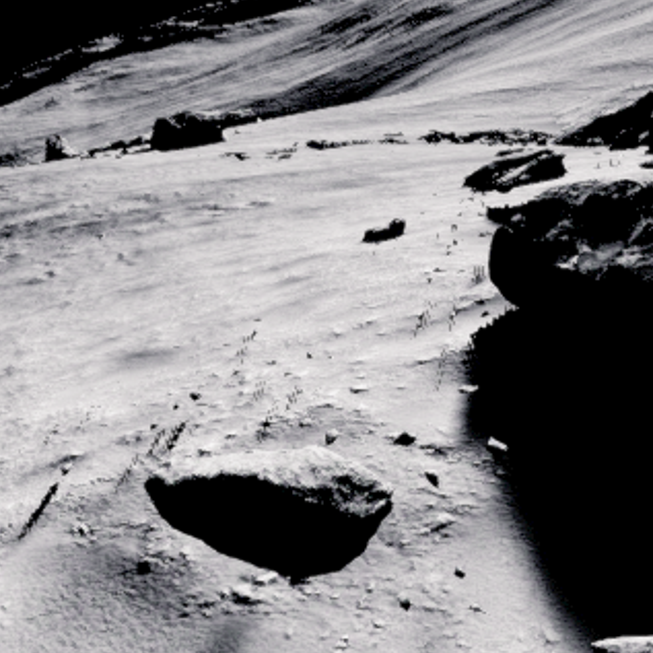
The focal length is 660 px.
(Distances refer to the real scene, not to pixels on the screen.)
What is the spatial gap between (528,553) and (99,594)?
149cm

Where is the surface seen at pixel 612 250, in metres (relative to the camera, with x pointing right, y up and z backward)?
(1.20, 0.36, -3.07)

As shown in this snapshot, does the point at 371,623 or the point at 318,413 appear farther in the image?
the point at 318,413

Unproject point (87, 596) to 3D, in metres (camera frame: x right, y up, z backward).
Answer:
(-0.90, -0.98, -2.51)

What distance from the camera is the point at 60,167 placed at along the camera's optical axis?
133 ft

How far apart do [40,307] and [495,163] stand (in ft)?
29.0

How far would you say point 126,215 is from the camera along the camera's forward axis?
65.9 ft

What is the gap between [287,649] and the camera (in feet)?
7.06

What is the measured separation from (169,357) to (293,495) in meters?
4.34

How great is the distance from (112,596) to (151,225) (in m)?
16.2

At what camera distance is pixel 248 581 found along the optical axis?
8.00 feet

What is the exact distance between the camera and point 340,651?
2117 millimetres

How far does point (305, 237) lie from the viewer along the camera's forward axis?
422 inches

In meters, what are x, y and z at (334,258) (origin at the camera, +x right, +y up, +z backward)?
(0.06, 0.84, -7.89)

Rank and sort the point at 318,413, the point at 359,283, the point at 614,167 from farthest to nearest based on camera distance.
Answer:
the point at 614,167, the point at 359,283, the point at 318,413

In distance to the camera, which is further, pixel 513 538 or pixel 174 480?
pixel 513 538

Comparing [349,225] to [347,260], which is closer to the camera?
[347,260]

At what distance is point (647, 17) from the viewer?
8021cm

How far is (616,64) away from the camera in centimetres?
5576

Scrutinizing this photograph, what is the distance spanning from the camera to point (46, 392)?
618 cm

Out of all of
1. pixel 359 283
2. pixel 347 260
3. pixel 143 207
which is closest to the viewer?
pixel 359 283

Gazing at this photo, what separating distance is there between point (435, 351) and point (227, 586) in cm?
187

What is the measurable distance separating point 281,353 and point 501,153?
16457 millimetres
